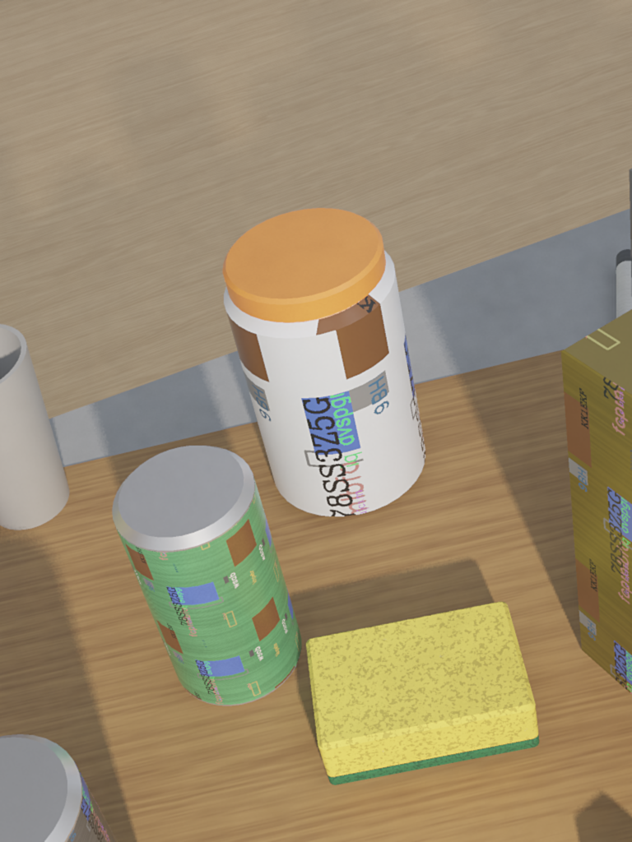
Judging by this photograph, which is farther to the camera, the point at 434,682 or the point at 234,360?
the point at 234,360

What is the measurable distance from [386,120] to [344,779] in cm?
220.7

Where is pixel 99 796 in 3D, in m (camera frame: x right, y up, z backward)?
(-0.103, -0.178, -0.605)

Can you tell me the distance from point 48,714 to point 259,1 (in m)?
2.834

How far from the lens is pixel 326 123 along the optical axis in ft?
8.779

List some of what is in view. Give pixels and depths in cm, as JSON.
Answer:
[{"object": "jar", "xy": [326, 359], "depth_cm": 63.1}, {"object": "sponge", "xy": [420, 693], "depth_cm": 57.7}]

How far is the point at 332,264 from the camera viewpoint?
2.062ft

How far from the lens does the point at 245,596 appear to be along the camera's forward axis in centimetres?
58.2

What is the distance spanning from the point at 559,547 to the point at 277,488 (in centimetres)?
16.4

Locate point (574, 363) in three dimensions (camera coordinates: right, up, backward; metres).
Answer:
(0.099, 0.022, -0.489)

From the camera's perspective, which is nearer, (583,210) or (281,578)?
(281,578)

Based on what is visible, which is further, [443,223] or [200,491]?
[443,223]

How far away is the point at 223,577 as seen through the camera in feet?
1.862

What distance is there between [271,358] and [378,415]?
2.68 inches

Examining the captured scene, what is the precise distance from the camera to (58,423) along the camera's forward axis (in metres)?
0.824

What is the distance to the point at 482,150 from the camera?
2.484m

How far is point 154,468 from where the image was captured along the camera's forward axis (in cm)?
58.7

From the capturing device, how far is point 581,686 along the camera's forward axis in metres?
0.602
